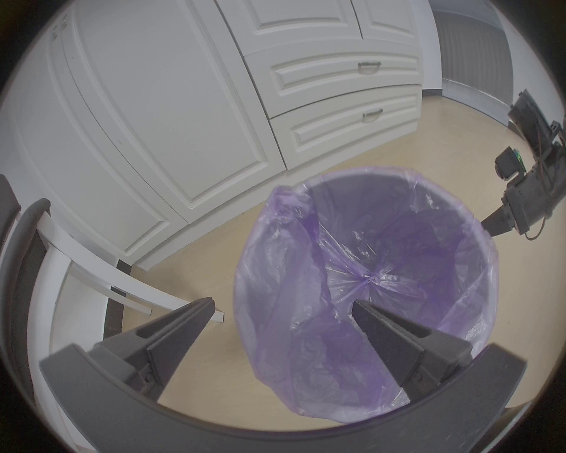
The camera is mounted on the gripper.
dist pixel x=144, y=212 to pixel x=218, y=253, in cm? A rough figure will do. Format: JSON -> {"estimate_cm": 30}
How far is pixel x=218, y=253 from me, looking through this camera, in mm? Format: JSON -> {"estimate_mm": 497}
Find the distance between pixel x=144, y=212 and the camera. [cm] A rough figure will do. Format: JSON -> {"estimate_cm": 40}
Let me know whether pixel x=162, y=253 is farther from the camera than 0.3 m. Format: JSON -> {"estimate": true}
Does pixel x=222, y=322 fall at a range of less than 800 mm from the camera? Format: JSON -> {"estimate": true}
